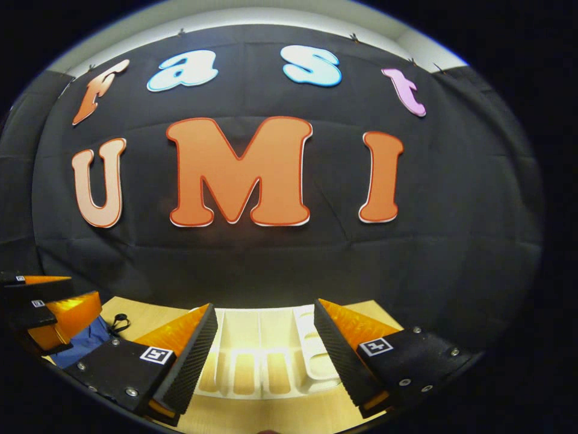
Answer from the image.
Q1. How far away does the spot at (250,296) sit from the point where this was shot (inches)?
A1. 22.5

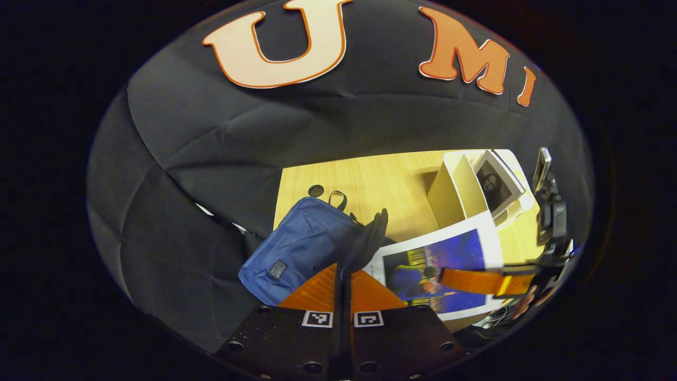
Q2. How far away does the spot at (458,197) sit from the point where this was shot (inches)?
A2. 13.5

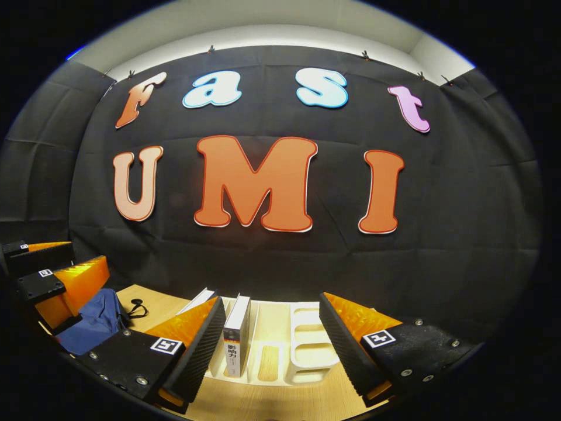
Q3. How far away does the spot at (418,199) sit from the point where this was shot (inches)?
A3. 21.5

